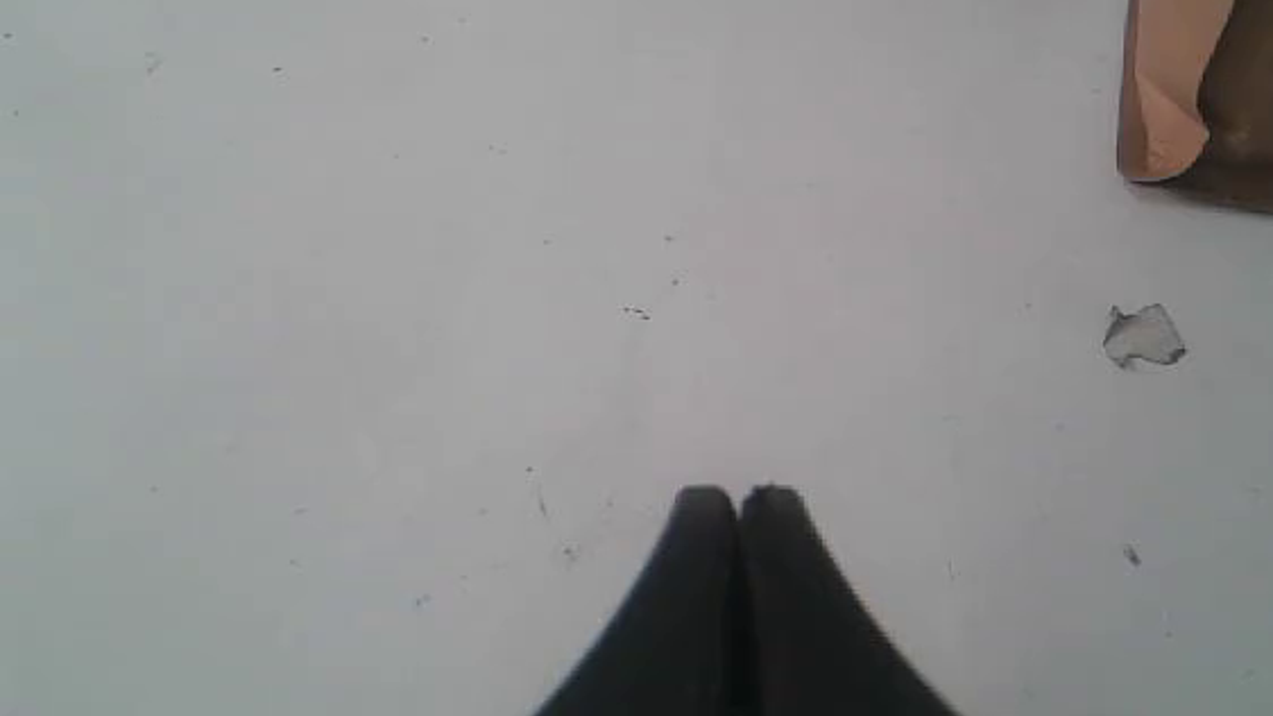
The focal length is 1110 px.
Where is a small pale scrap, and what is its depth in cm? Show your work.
Location: (1145, 334)
Edge pixels: (1105, 338), (1175, 332)
Size in the image = sqrt((1175 - 1105)**2 + (338 - 332)**2) = 70 px
Real size ~ 1.8 cm
Depth = focal length * real size / size in the image = 1110 * 1.8 / 70 = 28.5 cm
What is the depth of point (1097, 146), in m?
0.35
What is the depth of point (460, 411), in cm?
29.3
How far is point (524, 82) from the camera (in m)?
0.40
